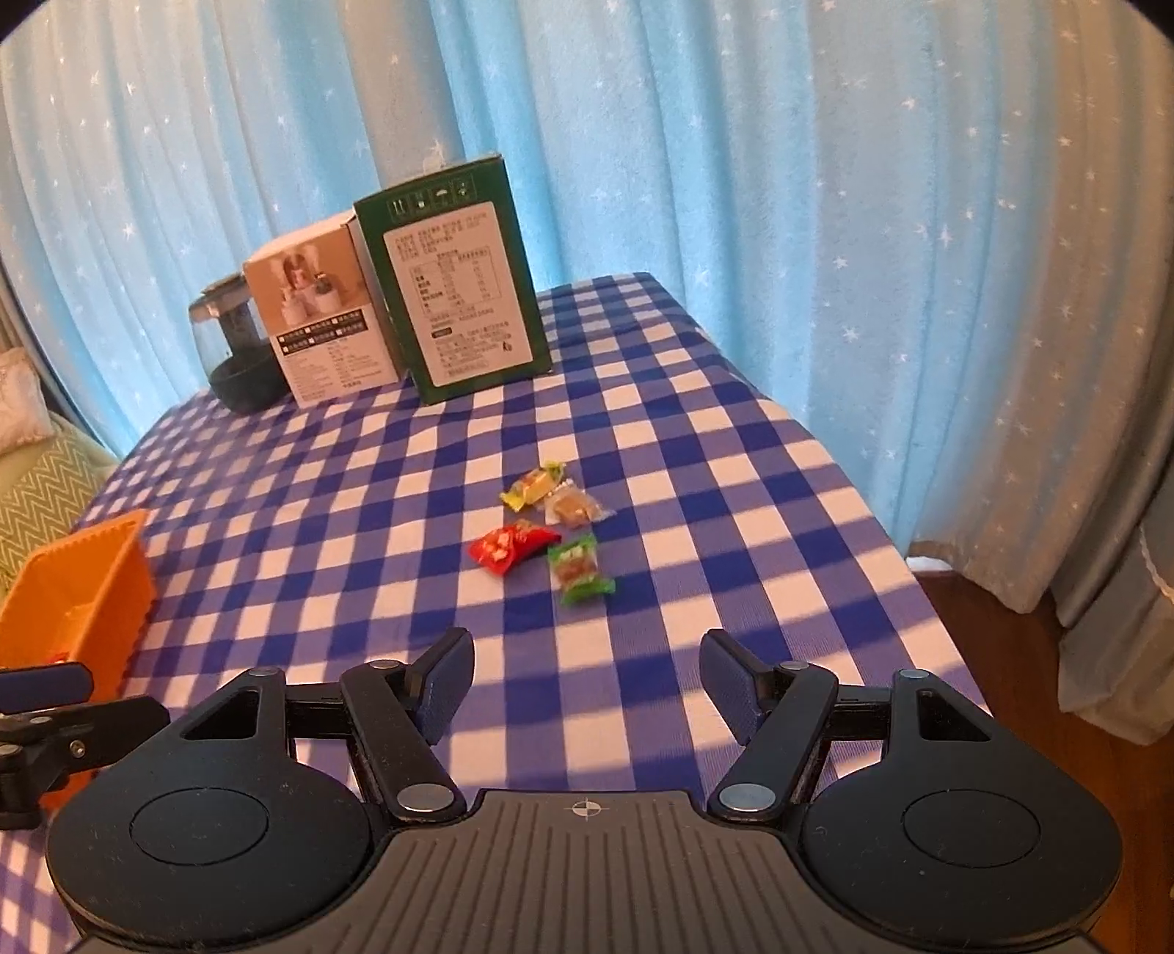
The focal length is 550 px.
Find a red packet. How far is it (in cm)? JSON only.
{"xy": [512, 547], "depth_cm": 31.5}
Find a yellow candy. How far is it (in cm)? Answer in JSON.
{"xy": [534, 485], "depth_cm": 35.8}
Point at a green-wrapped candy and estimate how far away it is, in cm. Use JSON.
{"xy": [580, 569], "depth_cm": 29.9}
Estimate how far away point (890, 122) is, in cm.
49.0
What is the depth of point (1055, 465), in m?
0.762
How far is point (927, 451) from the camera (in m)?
0.849
